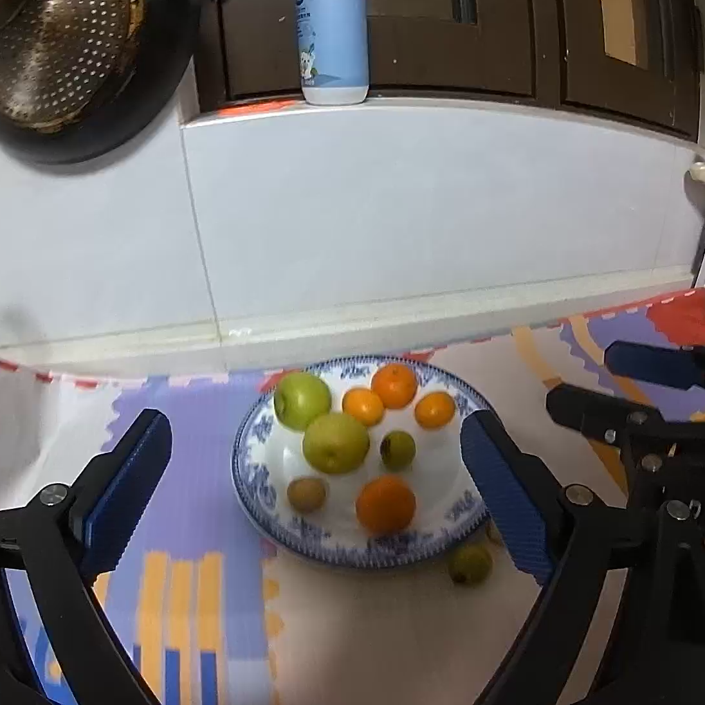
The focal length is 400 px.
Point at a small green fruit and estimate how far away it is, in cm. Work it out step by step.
Location: (300, 395)
Edges: (276, 415), (323, 381)
Span in pixels = √((323 − 276)² + (415 − 381)²) = 58 px
Real span ≈ 4.7 cm
Depth = focal length × real span / span in pixels = 400 × 4.7 / 58 = 32.4 cm
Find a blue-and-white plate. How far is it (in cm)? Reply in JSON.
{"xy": [268, 459], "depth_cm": 29.4}
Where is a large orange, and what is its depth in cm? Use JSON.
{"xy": [386, 503], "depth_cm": 22.4}
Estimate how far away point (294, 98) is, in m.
0.330
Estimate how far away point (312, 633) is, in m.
0.176
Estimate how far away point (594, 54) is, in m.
0.323
